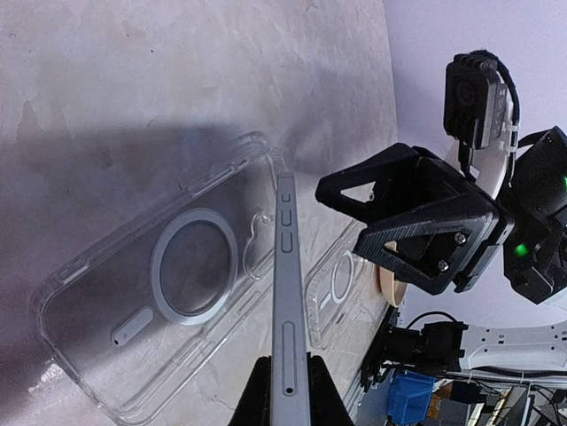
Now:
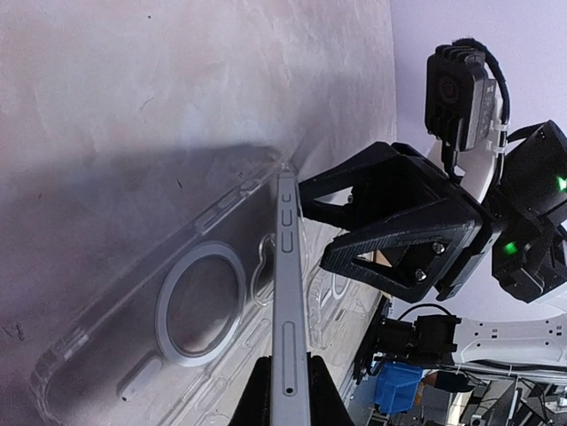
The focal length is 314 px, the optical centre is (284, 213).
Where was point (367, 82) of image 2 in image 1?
[362, 97]
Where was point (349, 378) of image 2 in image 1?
[356, 385]
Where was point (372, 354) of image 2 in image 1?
[380, 362]
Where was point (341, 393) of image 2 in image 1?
[347, 399]
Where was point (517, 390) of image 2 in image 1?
[529, 397]
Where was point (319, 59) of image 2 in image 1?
[309, 78]
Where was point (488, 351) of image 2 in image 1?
[495, 357]
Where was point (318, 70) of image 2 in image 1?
[308, 88]
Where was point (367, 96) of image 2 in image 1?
[362, 110]
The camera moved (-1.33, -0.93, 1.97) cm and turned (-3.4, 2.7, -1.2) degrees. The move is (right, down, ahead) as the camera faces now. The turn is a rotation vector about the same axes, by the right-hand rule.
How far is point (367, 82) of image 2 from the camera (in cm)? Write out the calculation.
Match in image 1: (362, 97)
Lens distortion: too large to triangulate
Depth by eye ≈ 31.5 cm
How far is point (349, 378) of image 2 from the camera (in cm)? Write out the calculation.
Match in image 1: (356, 385)
Lens distortion: too large to triangulate
Depth by eye ≈ 41.3 cm
